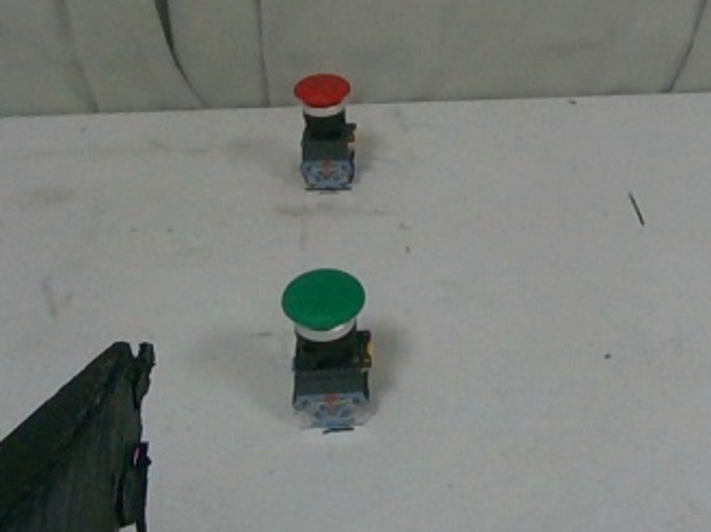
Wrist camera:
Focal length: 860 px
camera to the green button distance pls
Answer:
15.6in.
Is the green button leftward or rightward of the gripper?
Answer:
Left.
